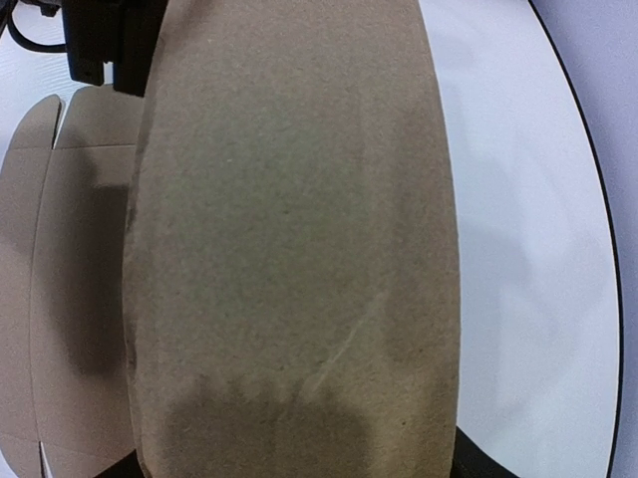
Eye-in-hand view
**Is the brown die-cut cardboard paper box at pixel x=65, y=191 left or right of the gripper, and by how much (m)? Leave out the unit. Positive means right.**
-0.196

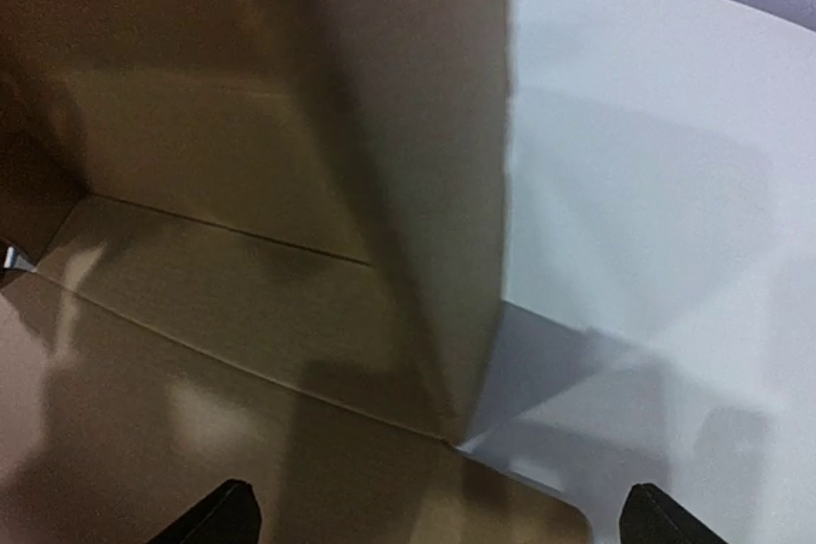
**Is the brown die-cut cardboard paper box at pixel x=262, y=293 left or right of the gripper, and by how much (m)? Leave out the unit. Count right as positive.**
-0.079

